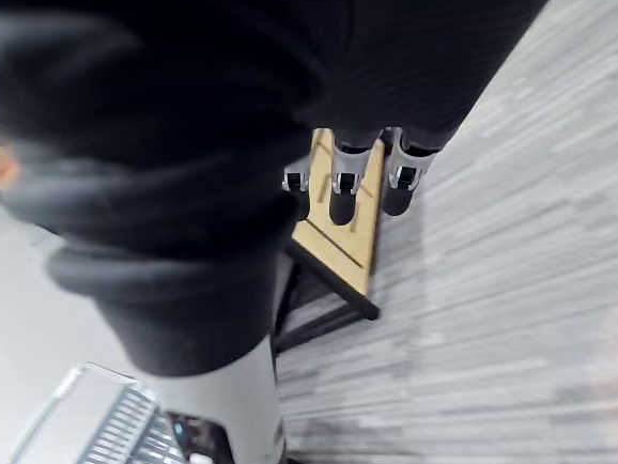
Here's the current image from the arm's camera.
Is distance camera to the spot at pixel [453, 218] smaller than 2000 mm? Yes.
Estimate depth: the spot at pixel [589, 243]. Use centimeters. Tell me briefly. The distance between the lens and the spot at pixel [589, 243] is 66.5 cm.
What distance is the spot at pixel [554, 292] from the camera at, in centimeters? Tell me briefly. Measured from the camera, the spot at pixel [554, 292] is 65.5 cm away.
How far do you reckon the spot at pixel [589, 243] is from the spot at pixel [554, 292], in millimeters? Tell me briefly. The distance from the spot at pixel [589, 243] to the spot at pixel [554, 292] is 120 mm.
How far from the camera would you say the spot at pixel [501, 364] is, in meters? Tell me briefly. The estimated depth of the spot at pixel [501, 364] from the camera is 0.638 m.
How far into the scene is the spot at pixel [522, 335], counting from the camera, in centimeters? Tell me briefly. In camera coordinates, the spot at pixel [522, 335] has a depth of 64.7 cm.
